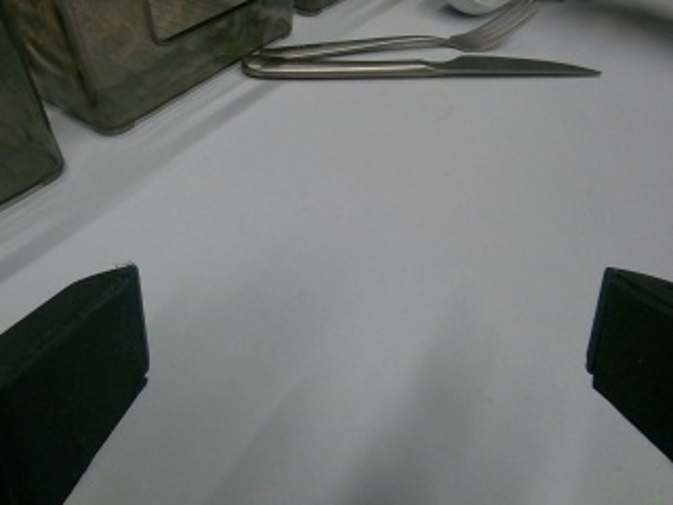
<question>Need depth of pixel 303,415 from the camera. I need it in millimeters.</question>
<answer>138 millimeters</answer>
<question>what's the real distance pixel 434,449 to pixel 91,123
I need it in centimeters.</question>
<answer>19.8 centimeters</answer>
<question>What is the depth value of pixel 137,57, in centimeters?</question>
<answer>19.9 centimeters</answer>
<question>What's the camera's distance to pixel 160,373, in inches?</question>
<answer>5.5 inches</answer>
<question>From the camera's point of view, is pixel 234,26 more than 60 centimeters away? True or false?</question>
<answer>false</answer>
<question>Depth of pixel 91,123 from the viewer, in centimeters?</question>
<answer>20.7 centimeters</answer>
